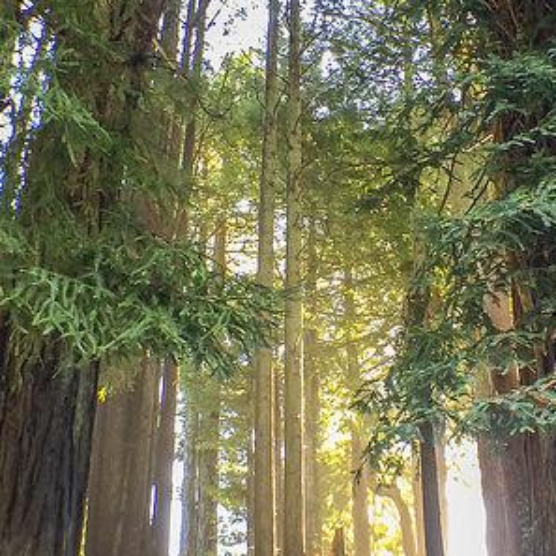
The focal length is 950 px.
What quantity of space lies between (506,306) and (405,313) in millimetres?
3041

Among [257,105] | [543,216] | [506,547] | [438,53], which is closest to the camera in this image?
[543,216]

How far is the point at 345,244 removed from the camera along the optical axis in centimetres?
1245

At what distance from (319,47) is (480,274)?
7652mm

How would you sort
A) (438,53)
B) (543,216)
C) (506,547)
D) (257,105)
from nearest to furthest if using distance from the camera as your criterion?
(543,216)
(438,53)
(506,547)
(257,105)

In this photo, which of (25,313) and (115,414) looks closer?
(25,313)

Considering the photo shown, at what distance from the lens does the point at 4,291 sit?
523 cm

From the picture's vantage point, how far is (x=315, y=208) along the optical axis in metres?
11.6

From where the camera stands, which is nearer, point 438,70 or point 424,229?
point 424,229

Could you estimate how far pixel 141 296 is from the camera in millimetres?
5631

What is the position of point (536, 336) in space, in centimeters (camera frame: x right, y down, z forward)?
(153, 34, 554)

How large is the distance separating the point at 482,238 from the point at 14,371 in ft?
10.2

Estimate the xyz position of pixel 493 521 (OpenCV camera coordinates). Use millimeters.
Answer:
(2793, 3129, 12371)

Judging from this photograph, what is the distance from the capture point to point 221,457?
76.6 feet

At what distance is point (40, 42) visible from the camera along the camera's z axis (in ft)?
18.9

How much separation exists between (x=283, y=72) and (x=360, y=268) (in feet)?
10.7

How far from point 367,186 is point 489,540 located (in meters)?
6.67

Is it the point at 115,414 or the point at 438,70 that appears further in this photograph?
the point at 115,414

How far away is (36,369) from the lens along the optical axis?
249 inches

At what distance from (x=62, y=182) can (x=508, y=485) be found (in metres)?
6.22

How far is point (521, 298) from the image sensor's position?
6.57 metres

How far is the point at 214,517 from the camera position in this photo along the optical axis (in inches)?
928

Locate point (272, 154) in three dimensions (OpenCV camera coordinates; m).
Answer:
(-0.07, -1.79, 13.67)
